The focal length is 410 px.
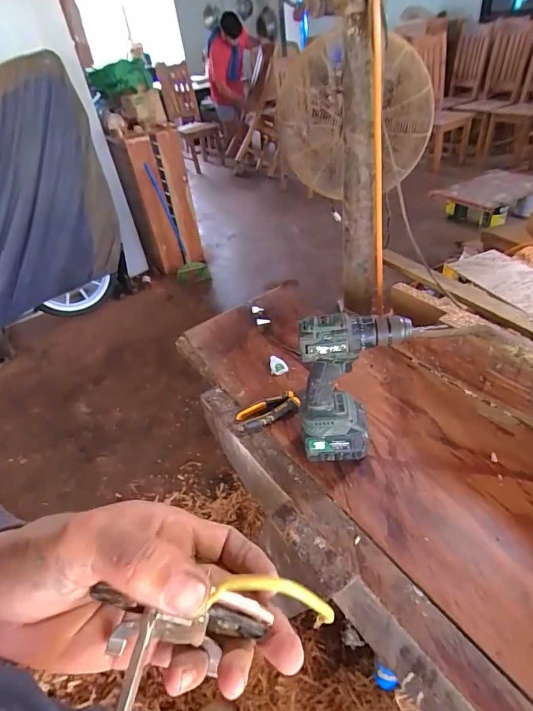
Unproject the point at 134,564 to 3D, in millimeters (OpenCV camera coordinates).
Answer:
(-57, 90, 174)

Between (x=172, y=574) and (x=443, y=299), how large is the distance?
1.011 metres

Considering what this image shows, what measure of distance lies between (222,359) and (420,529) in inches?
22.19

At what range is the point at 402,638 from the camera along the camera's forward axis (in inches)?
20.33

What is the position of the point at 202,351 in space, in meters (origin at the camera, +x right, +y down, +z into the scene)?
(-0.158, -0.008, 1.007)

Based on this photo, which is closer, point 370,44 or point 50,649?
point 50,649

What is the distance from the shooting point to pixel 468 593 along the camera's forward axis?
1.689 ft

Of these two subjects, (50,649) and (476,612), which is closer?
(50,649)

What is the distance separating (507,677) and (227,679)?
17.82 inches

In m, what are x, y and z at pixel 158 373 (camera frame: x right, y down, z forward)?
(-0.580, 0.101, 2.209)

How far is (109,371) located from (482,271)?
1.800m

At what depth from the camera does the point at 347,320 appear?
1.842ft

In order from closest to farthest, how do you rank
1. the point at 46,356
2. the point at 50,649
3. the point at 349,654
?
the point at 50,649, the point at 349,654, the point at 46,356

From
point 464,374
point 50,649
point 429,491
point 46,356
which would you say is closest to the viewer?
point 50,649

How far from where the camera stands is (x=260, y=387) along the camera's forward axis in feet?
2.870

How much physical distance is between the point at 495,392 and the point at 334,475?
0.335 metres

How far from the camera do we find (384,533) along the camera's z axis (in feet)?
1.930

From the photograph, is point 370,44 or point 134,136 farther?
point 134,136

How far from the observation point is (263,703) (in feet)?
3.237

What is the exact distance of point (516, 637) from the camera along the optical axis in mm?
469

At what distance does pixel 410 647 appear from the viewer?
0.501m

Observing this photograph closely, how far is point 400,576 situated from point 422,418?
29.3 cm

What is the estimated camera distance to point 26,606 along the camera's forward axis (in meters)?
0.192
